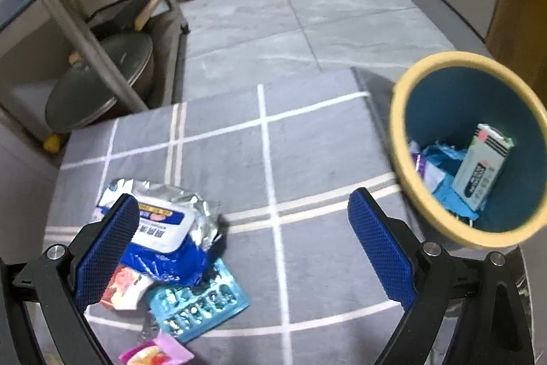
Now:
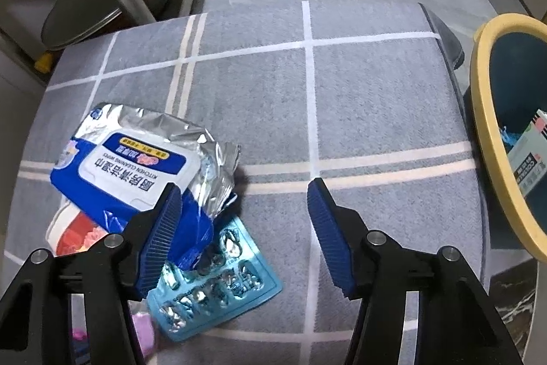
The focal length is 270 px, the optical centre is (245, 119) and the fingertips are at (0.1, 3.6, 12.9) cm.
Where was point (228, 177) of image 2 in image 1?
[214, 223]
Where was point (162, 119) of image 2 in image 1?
[164, 188]
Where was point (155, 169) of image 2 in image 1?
[164, 223]
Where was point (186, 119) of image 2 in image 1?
[181, 187]
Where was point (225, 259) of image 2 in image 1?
[210, 284]
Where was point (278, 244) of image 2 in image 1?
[253, 265]
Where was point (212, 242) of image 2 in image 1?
[208, 267]
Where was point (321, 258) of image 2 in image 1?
[287, 270]
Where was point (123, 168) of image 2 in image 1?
[141, 224]
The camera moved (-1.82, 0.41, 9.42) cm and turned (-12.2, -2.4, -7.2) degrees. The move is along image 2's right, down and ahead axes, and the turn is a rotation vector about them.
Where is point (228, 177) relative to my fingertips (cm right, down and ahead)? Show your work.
In image 1: (214, 223)
Lens distortion: too large to triangulate
Depth by eye: about 17.6 cm
Right of the camera = (x - centre x) * depth / focal length = (228 - 245) * 17.6 / 270 = -1.1 cm
Down from the camera = (y - centre y) * depth / focal length = (177 - 119) * 17.6 / 270 = 3.8 cm
From the fingertips = (right, down, depth) - fingertips = (-1.1, 3.8, 17.6) - (0.1, 3.6, 12.9) = (-1.2, 0.2, 4.7) cm
Between the fingers? no
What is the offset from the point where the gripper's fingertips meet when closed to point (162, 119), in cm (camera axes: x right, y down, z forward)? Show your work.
In image 1: (164, 188)
Lens distortion: too large to triangulate
Depth by eye: about 22.2 cm
Right of the camera: about -7.0 cm
Down from the camera: about 0.0 cm
From the fingertips = (right, down, depth) - fingertips = (-7.0, 0.0, 22.2) - (0.1, 3.6, 12.9) = (-7.1, -3.6, 9.3) cm
Between the fingers? no
